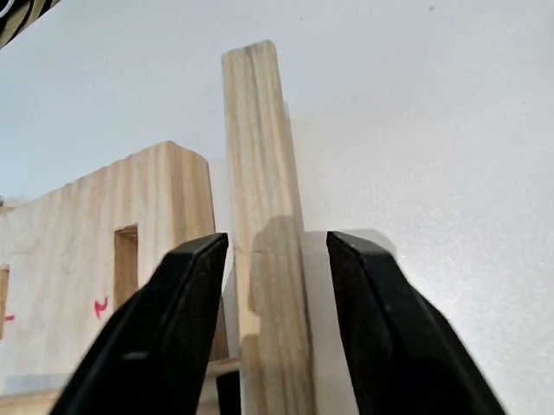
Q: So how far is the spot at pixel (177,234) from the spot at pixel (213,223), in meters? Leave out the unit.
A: 0.024
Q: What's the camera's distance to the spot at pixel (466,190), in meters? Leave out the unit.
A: 0.092
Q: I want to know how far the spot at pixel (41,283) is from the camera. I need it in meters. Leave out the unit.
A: 0.122
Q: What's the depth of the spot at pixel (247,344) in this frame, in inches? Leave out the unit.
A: 3.3
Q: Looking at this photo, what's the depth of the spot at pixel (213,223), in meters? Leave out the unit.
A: 0.124
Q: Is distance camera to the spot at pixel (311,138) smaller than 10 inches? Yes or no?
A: yes
